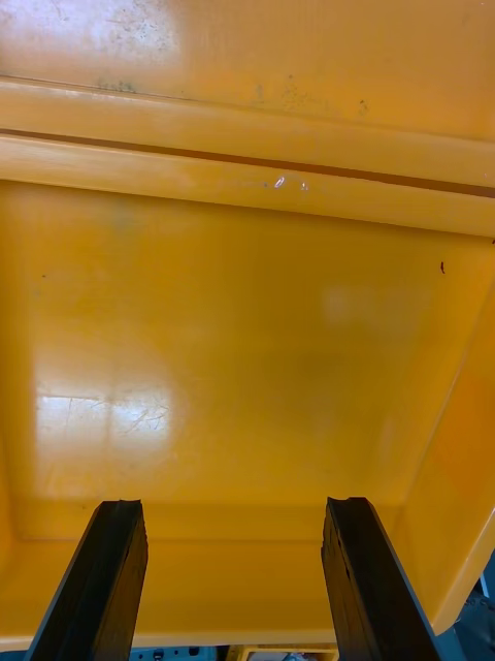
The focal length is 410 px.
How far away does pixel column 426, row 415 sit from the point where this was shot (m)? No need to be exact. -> 0.29 m
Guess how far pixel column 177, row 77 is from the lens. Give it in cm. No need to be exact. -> 19 cm
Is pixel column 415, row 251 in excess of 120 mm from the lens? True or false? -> true
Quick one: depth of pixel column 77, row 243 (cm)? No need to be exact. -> 22 cm
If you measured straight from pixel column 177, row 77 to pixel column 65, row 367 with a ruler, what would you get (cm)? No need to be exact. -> 17 cm
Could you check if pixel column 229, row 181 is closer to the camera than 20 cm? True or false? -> true
